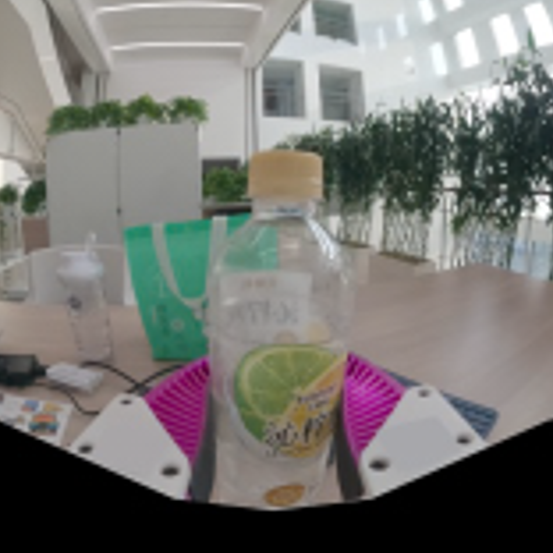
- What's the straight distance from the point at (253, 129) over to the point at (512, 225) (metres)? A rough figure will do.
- Roughly 7.34m in a straight line.
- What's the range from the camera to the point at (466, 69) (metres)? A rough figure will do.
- Approximately 4.76m.
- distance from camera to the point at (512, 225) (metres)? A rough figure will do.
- Its depth is about 1.81m.
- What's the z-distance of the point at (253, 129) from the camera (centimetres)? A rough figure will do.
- 771cm from the camera.
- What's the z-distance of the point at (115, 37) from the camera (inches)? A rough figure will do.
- Estimated at 208in.
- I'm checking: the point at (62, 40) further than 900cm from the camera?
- no
